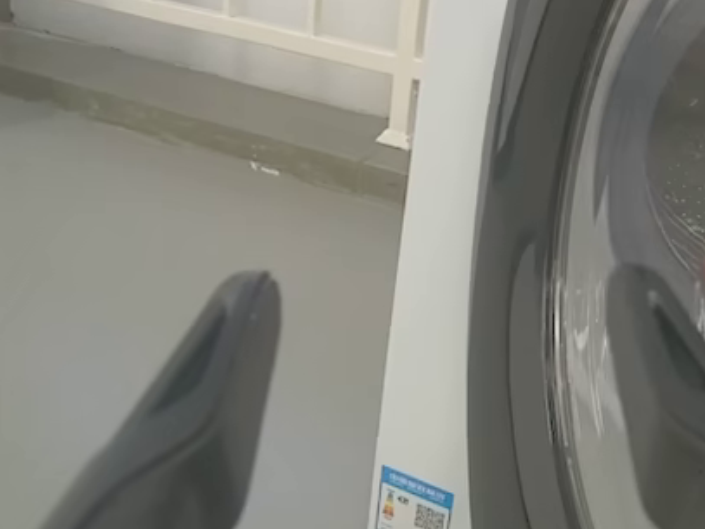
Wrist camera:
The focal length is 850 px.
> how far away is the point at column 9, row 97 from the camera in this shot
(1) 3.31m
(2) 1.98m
2
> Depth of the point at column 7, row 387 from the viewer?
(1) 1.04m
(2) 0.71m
1
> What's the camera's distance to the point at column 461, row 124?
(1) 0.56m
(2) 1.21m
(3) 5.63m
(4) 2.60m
1
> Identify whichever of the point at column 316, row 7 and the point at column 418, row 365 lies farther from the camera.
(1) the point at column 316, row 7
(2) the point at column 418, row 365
1
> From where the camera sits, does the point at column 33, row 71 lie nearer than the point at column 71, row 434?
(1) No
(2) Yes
1
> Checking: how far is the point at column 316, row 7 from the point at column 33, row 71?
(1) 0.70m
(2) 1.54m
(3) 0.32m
1
